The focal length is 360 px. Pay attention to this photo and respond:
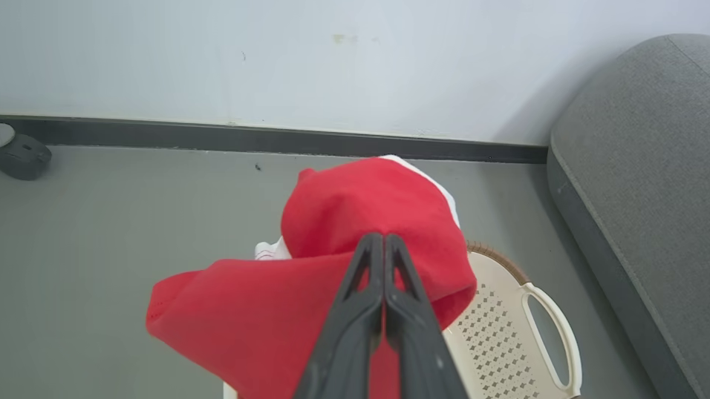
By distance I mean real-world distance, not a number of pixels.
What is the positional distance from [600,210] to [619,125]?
0.121m

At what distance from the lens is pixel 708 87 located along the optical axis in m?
0.392

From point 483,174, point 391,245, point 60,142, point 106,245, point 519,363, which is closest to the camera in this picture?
point 391,245

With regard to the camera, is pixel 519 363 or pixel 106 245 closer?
pixel 519 363

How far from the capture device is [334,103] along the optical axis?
0.567 meters

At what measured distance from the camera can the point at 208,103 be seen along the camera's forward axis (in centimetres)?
54.2

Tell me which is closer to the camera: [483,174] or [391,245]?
[391,245]

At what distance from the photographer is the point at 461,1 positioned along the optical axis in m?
0.470

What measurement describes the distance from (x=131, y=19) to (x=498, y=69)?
1.611 feet

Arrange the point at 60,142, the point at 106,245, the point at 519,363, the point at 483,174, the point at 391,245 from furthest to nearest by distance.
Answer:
the point at 483,174 → the point at 60,142 → the point at 106,245 → the point at 519,363 → the point at 391,245

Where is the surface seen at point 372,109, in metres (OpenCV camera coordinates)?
(0.029, -0.142, 0.584)

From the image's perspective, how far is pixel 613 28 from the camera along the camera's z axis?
51.6 centimetres

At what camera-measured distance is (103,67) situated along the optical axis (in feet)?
1.575

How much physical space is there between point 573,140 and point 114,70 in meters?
0.658

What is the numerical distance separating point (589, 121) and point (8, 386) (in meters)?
0.794

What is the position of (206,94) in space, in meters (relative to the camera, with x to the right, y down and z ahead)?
(-0.206, -0.147, 0.530)

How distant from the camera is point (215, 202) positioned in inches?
21.21

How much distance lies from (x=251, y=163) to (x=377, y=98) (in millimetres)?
225

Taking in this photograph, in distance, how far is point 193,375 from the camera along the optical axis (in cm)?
39.1

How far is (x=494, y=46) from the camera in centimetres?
52.3

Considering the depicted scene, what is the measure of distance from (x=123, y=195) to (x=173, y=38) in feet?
0.728

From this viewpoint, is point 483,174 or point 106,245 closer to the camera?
point 106,245

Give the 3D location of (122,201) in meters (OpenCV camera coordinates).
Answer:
(-0.319, 0.003, 0.512)
